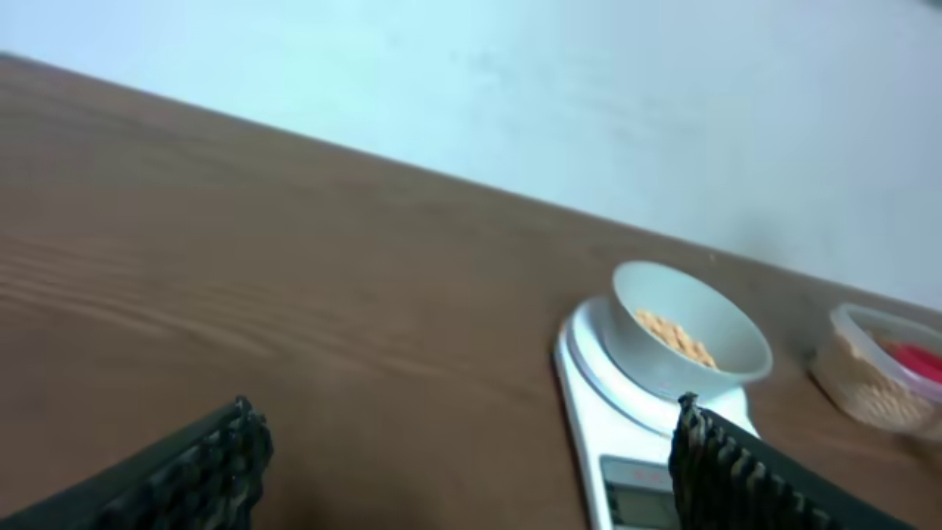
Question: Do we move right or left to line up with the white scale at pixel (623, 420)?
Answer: Confirmed: right.

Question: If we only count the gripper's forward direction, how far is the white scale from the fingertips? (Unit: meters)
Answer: Close to 0.168 m.

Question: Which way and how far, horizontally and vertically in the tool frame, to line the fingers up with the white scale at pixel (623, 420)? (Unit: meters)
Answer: It's 0.098 m to the right and 0.159 m down in the gripper's frame.

